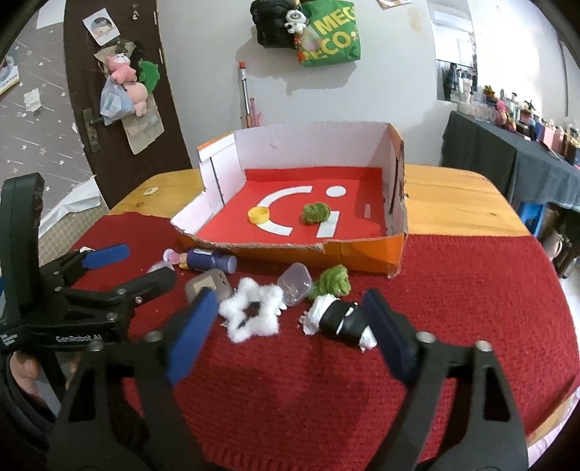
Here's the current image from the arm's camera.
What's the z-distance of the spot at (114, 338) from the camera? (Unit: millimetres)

81

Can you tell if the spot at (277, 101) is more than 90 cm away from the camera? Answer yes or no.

yes

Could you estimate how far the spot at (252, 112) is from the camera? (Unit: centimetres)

122.5

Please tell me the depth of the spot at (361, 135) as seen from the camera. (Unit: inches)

12.6

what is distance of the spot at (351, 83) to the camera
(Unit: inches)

40.2

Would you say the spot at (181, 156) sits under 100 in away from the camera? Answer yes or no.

yes

